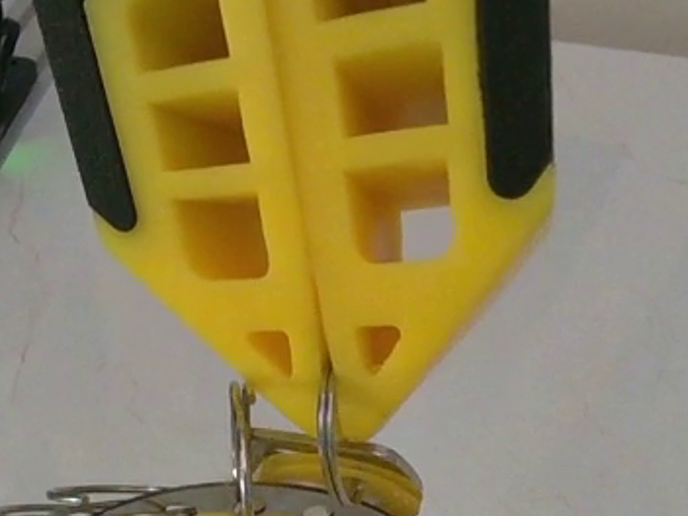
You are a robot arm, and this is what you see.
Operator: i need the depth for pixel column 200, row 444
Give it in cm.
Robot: 30
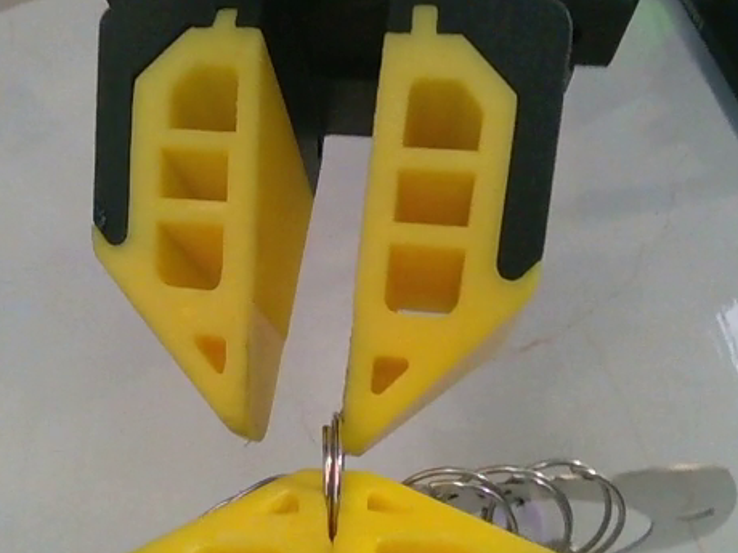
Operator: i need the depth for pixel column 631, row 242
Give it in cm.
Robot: 30
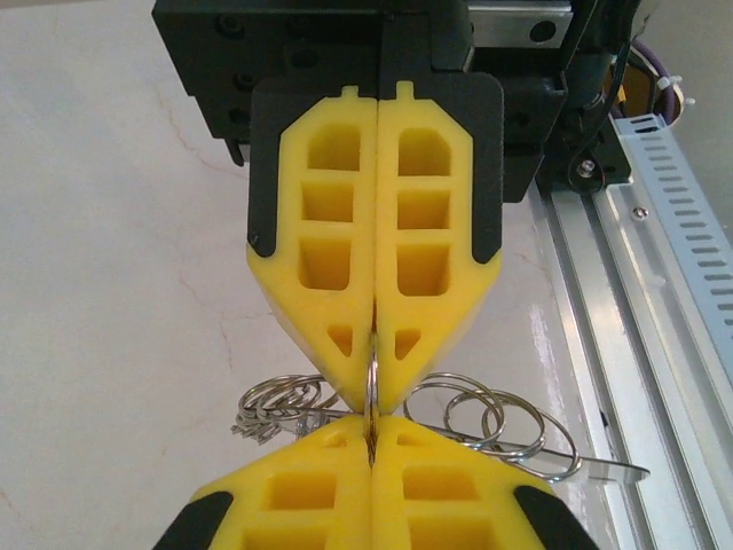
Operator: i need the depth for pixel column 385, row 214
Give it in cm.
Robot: 9
